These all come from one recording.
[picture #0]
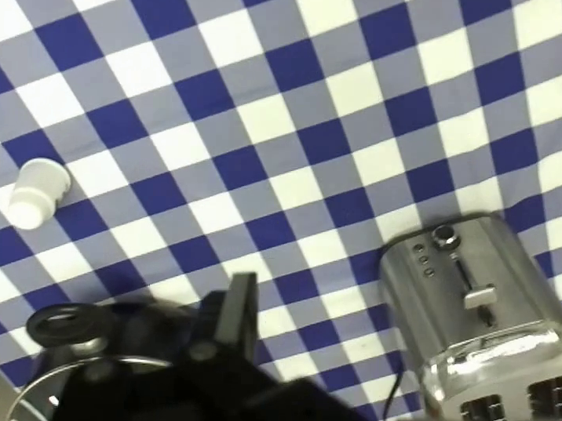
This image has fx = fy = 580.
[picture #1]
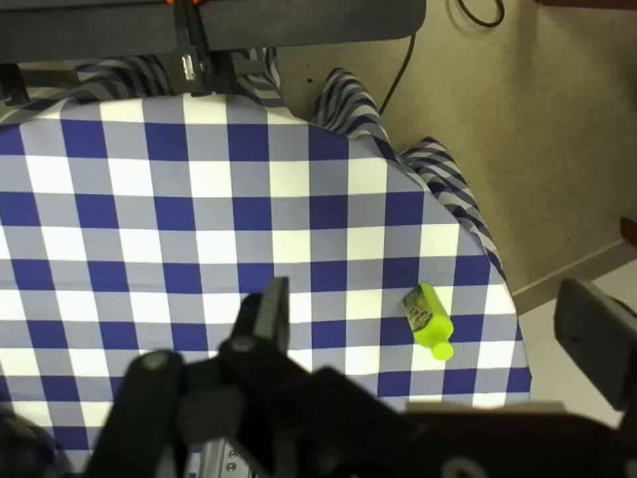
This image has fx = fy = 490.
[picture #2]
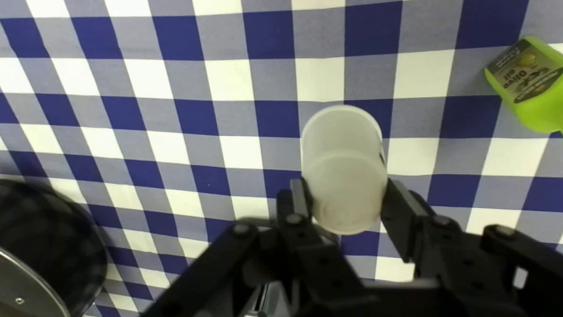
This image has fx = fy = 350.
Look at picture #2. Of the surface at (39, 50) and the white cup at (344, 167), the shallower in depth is the white cup at (344, 167).
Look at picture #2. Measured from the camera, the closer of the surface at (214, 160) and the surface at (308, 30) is the surface at (308, 30).
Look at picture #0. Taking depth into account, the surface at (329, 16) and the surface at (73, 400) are 463 mm apart.
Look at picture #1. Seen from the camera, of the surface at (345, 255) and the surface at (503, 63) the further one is the surface at (503, 63).
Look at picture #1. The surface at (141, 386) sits 100 mm from the camera.
